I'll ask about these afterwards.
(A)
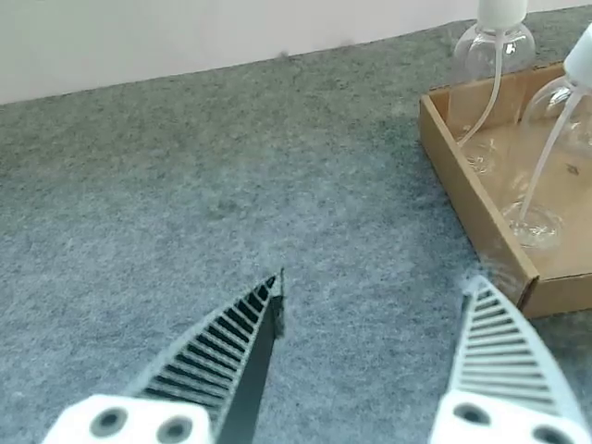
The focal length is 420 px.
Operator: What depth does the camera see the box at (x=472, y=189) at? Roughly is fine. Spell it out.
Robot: Twenty-three centimetres
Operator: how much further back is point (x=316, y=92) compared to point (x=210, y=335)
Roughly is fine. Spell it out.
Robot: Twenty-eight centimetres
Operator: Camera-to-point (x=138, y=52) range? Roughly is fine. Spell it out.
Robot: Forty-three centimetres
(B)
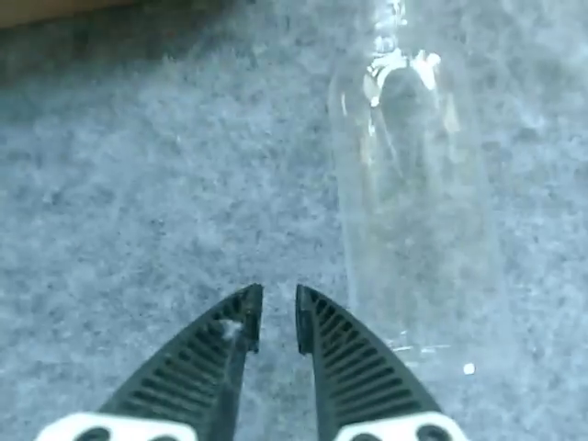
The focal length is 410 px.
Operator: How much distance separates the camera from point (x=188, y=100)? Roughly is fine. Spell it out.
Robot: Fifteen centimetres
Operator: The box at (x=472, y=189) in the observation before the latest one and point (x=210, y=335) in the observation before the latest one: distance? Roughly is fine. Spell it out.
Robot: Eighteen centimetres
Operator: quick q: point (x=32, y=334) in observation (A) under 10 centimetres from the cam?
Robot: No
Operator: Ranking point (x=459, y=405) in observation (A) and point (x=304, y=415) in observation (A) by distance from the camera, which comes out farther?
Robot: Point (x=304, y=415) in observation (A)
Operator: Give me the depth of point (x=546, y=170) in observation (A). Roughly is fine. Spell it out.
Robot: Twenty-eight centimetres
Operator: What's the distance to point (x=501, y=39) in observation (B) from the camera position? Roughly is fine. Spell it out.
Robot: Fifteen centimetres
